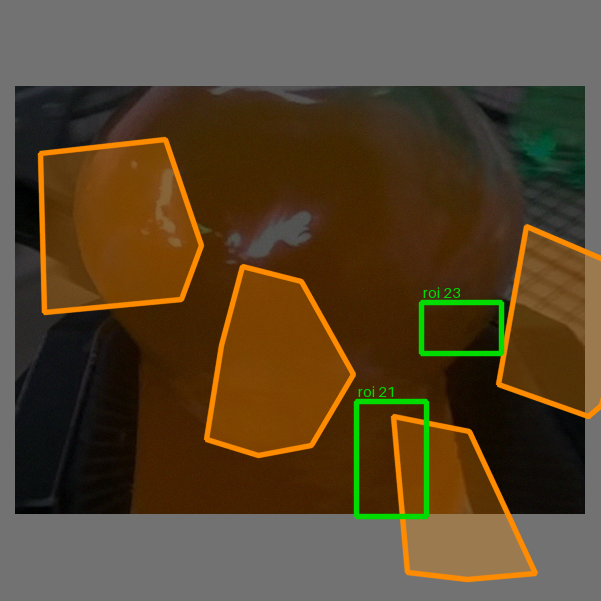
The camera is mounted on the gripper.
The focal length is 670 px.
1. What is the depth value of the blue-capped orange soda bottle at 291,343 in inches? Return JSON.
{"result_in": 3}
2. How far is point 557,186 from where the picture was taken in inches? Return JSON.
{"result_in": 16}
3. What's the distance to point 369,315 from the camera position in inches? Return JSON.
{"result_in": 3}
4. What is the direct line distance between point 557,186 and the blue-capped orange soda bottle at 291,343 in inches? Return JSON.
{"result_in": 15}
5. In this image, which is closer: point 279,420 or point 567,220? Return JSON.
{"result": "point 279,420"}
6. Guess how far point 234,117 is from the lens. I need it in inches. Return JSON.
{"result_in": 3}
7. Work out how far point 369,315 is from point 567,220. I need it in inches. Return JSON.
{"result_in": 14}
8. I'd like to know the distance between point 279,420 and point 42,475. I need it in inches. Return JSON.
{"result_in": 1}
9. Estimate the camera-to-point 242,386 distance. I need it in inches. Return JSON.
{"result_in": 3}
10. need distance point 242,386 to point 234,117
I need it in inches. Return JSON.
{"result_in": 1}
